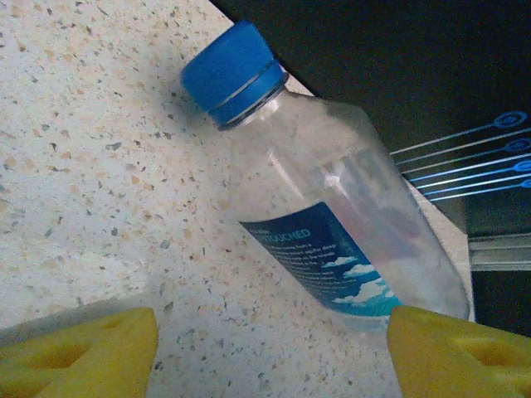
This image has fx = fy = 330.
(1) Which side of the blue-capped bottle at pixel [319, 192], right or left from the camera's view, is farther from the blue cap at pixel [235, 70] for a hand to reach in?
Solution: right
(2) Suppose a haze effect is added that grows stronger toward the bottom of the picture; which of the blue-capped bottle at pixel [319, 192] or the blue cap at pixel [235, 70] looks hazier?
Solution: the blue-capped bottle
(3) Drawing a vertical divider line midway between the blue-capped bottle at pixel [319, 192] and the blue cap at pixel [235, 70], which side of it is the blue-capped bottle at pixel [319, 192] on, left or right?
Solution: right
